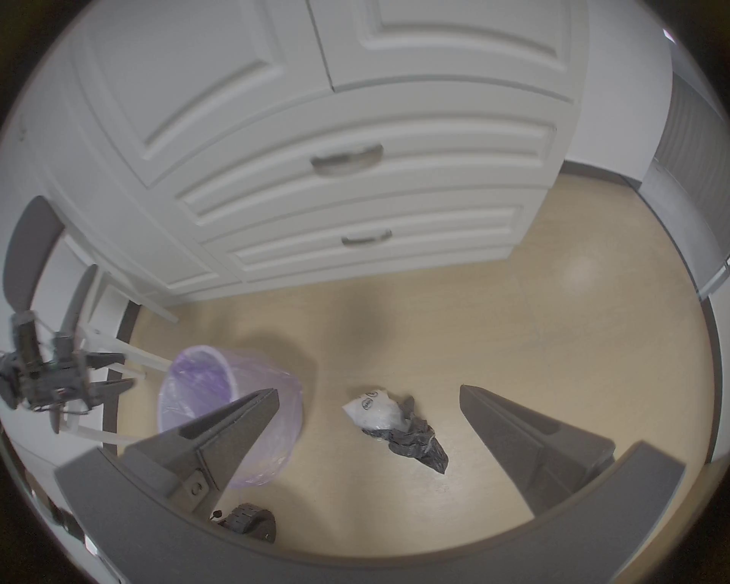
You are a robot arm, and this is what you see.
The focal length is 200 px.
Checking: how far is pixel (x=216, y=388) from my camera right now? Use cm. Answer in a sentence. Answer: Pixel (x=216, y=388) is at a depth of 32.1 cm.
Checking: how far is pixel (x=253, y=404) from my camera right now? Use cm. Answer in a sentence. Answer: Pixel (x=253, y=404) is at a depth of 7.0 cm.
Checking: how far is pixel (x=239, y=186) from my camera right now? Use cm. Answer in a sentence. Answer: Pixel (x=239, y=186) is at a depth of 28.4 cm.
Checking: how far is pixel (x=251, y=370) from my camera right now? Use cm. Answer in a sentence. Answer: Pixel (x=251, y=370) is at a depth of 27.3 cm.
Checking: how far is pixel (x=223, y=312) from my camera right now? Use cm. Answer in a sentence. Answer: Pixel (x=223, y=312) is at a depth of 60.9 cm.
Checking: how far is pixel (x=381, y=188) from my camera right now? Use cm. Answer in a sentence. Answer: Pixel (x=381, y=188) is at a depth of 31.4 cm.
